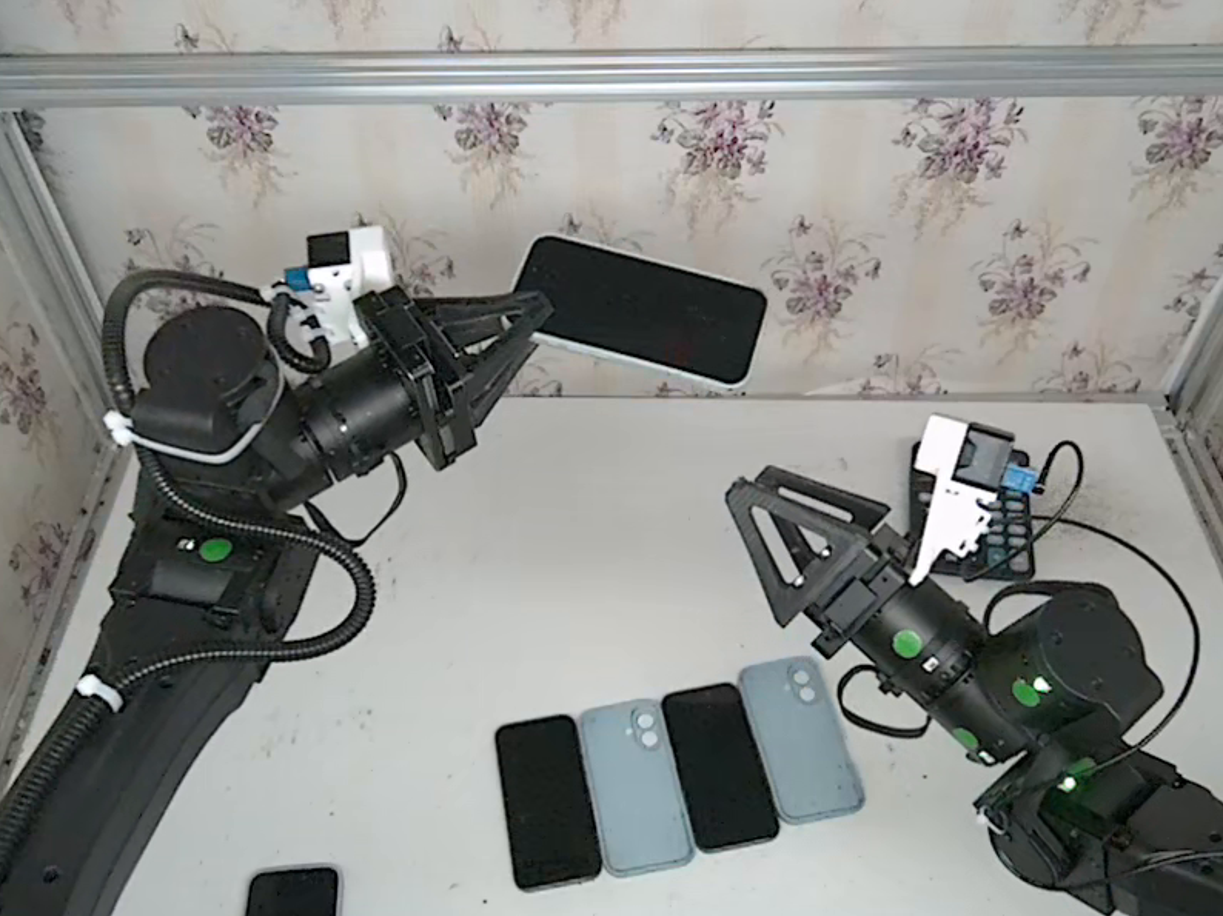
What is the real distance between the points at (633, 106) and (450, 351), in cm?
54.6
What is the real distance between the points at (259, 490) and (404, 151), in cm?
63.5
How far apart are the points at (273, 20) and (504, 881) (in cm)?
76.6
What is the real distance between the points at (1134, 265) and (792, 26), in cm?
45.2
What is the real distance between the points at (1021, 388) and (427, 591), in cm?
71.4
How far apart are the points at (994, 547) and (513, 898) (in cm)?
56.1
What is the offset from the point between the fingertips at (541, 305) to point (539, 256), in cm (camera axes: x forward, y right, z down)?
2.1, -0.3, -3.3
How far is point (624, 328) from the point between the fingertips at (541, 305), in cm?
5.1
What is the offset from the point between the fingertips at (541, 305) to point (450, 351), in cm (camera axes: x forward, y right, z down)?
-4.2, -4.6, 3.3
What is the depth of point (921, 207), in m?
1.13
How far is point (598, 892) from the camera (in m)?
0.89
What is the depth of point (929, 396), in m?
1.29
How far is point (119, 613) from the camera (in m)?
0.53
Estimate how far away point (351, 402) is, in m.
0.60
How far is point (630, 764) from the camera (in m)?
0.95
